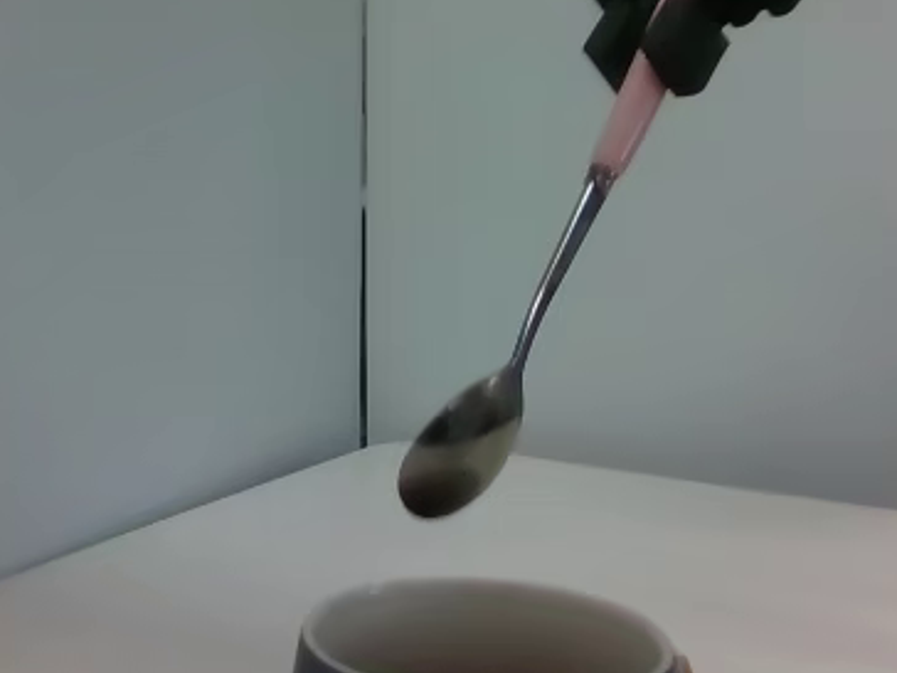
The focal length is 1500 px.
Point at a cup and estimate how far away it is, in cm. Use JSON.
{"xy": [407, 656], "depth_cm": 34.1}
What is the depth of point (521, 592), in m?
0.338
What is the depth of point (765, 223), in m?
0.812
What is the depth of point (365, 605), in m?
0.343
